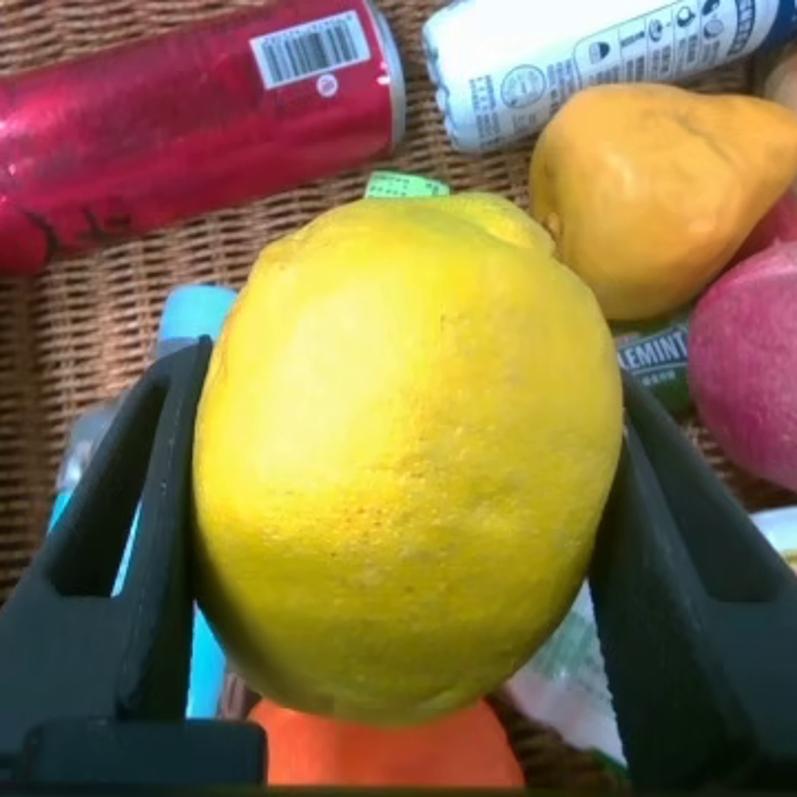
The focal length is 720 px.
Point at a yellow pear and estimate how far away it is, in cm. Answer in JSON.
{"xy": [665, 189], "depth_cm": 20.0}
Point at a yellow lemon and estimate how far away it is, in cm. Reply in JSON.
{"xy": [401, 463], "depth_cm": 8.7}
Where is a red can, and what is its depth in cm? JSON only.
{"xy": [145, 133], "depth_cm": 21.9}
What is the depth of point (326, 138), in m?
0.23
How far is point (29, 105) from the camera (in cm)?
21.3
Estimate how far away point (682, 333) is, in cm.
22.7
